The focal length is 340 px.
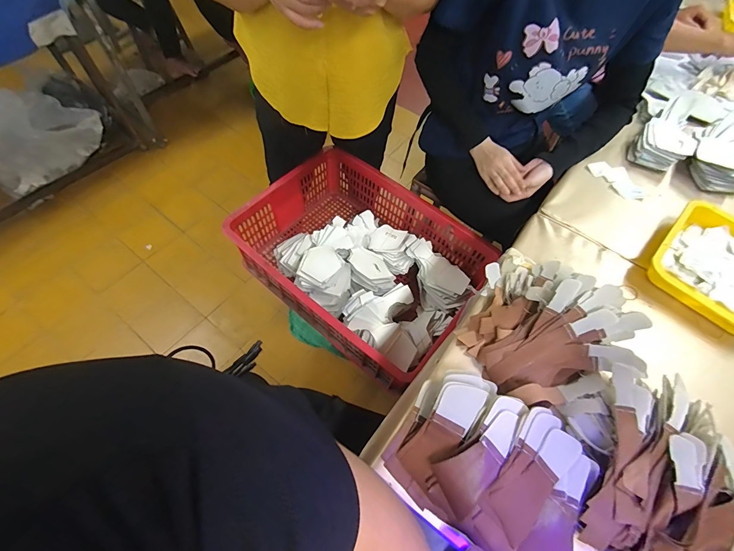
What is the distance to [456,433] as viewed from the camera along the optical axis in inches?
16.88

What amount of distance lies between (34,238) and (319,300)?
135.2 cm

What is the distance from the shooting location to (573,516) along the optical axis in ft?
1.31

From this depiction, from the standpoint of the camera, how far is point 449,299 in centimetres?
89.5

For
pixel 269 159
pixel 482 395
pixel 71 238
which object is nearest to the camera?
pixel 482 395

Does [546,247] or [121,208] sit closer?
[546,247]

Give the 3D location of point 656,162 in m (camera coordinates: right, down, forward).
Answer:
(0.649, -0.252, 0.750)

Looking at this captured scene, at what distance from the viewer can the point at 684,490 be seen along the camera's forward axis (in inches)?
15.56

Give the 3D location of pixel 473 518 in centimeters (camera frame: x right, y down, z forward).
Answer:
(12.7, 29.0, 39.9)

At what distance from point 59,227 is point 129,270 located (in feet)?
1.31

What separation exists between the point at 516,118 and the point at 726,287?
527 millimetres

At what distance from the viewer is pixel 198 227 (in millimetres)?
1461

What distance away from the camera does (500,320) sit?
20.44 inches

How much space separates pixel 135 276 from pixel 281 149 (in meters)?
0.86

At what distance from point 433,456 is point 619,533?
22.1cm

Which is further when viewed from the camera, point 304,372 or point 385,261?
point 304,372

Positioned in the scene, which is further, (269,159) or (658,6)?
(269,159)

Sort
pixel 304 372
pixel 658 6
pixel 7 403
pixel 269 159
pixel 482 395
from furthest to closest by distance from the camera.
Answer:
pixel 304 372 → pixel 269 159 → pixel 658 6 → pixel 482 395 → pixel 7 403

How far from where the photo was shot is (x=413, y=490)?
0.43 m

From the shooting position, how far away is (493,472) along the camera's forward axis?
39.8cm

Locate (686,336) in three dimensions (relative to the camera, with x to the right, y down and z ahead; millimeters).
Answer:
(525, 100, 550)

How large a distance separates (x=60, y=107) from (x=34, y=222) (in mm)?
495

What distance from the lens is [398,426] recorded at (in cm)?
46.8
